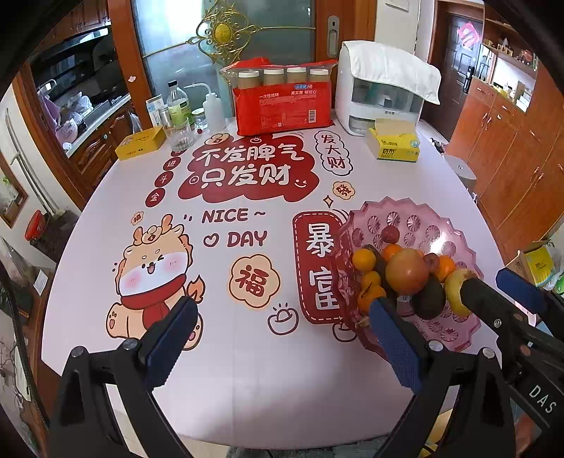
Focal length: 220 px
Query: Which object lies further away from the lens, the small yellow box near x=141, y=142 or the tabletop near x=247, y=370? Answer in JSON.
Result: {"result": "small yellow box"}
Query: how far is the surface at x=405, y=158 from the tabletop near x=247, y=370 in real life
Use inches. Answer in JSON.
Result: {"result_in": 23.7}
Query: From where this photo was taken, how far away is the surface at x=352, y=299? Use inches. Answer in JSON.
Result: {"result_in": 10.3}
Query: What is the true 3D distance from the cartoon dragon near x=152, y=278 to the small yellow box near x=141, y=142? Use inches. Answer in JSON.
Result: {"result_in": 19.5}
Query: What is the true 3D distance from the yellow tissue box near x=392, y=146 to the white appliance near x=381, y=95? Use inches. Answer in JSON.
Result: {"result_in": 6.2}
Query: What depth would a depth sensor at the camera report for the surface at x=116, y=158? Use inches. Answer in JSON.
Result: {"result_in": 50.3}
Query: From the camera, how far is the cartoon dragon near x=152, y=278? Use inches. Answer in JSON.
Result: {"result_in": 13.2}
